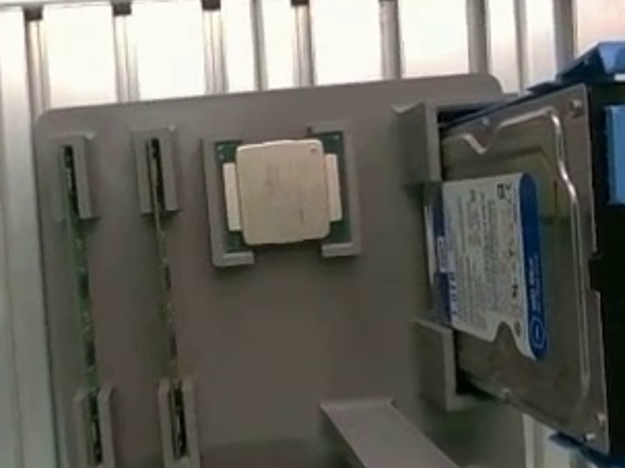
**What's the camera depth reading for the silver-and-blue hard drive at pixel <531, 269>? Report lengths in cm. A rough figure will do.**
26 centimeters

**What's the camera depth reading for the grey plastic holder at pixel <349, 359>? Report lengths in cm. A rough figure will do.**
37 centimeters

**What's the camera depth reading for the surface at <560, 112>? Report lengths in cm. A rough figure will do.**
24 centimeters

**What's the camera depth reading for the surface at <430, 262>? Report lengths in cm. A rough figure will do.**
36 centimeters

